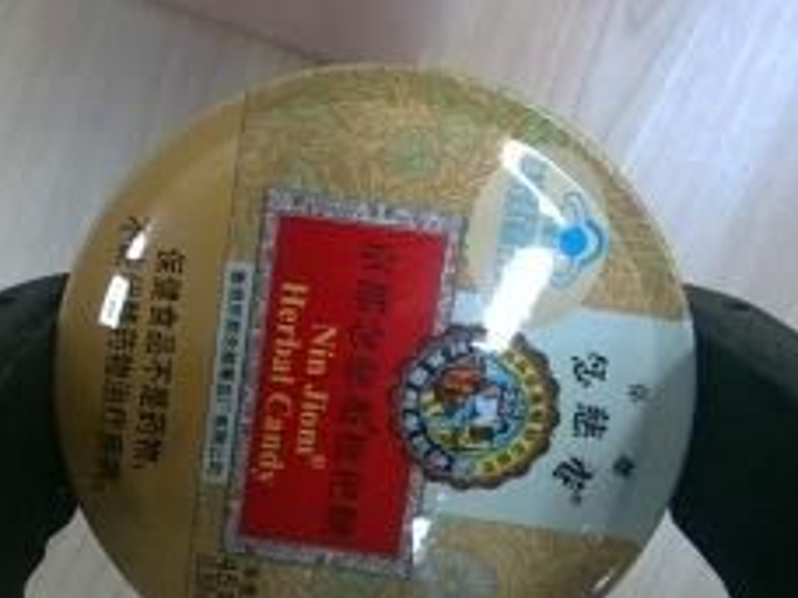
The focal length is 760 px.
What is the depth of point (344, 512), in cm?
8.3
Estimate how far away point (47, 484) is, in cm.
8.4
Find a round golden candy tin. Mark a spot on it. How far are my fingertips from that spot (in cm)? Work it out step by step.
Where the fingertips would meet: at (351, 351), depth ~ 11.4 cm
Round golden candy tin: at (376, 361), depth ~ 8.0 cm
Ahead = object depth - fingertip depth = 8.0 - 11.4 = -3.4 cm
Right of the fingertips ~ 0.0 cm
Down from the fingertips ~ -0.1 cm
Straight-line distance = sqrt(ahead**2 + right**2 + down**2) = sqrt((-3.4)**2 + 0.0**2 + (-0.1)**2) = 3.4 cm
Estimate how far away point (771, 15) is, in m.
0.21
